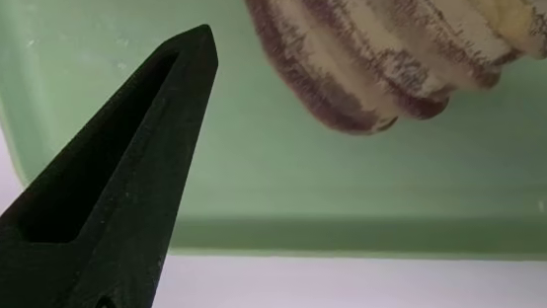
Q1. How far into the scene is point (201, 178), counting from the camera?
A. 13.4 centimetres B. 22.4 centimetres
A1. B

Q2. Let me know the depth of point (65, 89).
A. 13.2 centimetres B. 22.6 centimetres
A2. B

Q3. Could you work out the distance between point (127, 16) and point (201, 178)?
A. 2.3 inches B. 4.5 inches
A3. A

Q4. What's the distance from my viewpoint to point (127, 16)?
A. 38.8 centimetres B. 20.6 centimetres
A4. B

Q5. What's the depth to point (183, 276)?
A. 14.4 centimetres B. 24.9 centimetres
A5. B

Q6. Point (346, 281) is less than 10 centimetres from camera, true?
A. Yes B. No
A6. B

